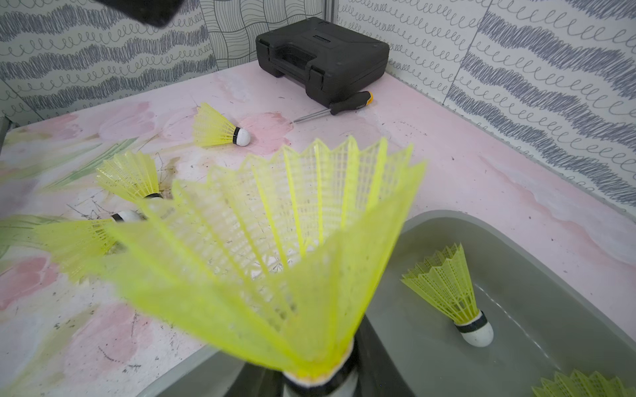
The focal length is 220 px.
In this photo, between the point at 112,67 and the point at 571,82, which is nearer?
the point at 571,82

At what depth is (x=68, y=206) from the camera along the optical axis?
0.967 ft

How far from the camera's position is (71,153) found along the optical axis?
1.159 feet

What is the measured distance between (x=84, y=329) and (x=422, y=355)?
1.048 ft

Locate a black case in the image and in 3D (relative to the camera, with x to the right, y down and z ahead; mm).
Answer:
[323, 58], at (16, -236, 415)

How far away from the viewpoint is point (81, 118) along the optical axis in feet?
1.329

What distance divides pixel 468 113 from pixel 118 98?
73.2 centimetres

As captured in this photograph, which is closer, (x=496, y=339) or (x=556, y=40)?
(x=496, y=339)

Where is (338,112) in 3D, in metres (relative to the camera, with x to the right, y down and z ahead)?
(0.044, -0.143, 0.418)

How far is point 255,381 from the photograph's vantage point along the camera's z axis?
0.198 ft

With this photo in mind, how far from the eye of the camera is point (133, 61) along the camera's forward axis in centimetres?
45.8

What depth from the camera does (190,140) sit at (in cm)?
37.4

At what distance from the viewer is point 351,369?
0.069 m

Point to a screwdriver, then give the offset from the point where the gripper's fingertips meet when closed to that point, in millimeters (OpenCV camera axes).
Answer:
(340, 107), offset (47, -202, 318)

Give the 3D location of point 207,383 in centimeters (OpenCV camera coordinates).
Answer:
(-8.2, 13.5, 16.9)

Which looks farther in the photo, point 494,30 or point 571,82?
point 494,30

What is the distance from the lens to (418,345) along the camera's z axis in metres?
0.206

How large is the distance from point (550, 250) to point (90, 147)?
2.197ft

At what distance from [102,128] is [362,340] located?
0.526 metres
